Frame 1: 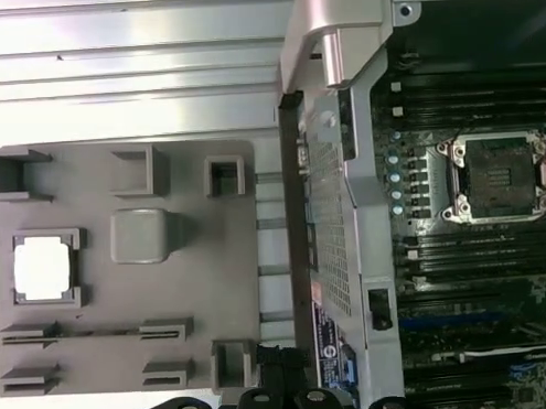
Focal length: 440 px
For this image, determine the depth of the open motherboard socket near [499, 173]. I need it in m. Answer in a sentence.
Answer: The distance from the camera to the open motherboard socket near [499, 173] is 0.374 m.
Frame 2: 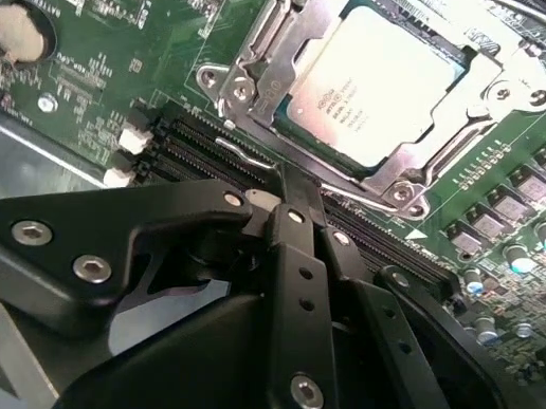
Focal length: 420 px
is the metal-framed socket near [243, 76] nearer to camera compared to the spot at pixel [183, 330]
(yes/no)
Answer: No.
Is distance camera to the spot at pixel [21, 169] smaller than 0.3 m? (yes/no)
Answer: Yes.
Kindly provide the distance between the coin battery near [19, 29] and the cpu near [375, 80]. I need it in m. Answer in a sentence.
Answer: The distance separating the coin battery near [19, 29] and the cpu near [375, 80] is roughly 0.125 m.
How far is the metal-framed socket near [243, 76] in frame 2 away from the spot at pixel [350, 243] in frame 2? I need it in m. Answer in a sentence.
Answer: The straight-line distance between the metal-framed socket near [243, 76] in frame 2 and the spot at pixel [350, 243] in frame 2 is 0.067 m.
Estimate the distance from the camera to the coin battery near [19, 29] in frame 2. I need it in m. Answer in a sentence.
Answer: The camera sees the coin battery near [19, 29] in frame 2 at a depth of 0.146 m.
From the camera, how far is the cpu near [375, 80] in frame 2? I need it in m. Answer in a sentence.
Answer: The depth at the cpu near [375, 80] in frame 2 is 0.135 m.
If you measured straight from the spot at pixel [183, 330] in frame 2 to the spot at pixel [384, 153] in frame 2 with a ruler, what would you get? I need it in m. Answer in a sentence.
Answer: Measured in 3D, the distance from the spot at pixel [183, 330] in frame 2 to the spot at pixel [384, 153] in frame 2 is 0.102 m.
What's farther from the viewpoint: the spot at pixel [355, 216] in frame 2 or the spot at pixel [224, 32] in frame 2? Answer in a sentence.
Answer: Comparing the spot at pixel [355, 216] in frame 2 with the spot at pixel [224, 32] in frame 2, the object at greater depth is the spot at pixel [355, 216] in frame 2.
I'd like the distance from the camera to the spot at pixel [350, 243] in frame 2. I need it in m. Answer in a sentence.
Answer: Judging by eye, the spot at pixel [350, 243] in frame 2 is 0.132 m from the camera.
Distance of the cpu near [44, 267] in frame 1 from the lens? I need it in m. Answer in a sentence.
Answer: From the lens, the cpu near [44, 267] in frame 1 is about 0.340 m away.
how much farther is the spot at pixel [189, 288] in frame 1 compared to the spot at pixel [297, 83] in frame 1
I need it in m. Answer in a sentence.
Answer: The spot at pixel [189, 288] in frame 1 is more remote from the camera than the spot at pixel [297, 83] in frame 1 by 0.061 m.
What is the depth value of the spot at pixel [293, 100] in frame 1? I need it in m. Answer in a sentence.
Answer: Along the camera's viewing axis, the spot at pixel [293, 100] in frame 1 is 0.344 m out.
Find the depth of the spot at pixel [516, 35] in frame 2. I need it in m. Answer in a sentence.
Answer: In camera coordinates, the spot at pixel [516, 35] in frame 2 has a depth of 0.127 m.
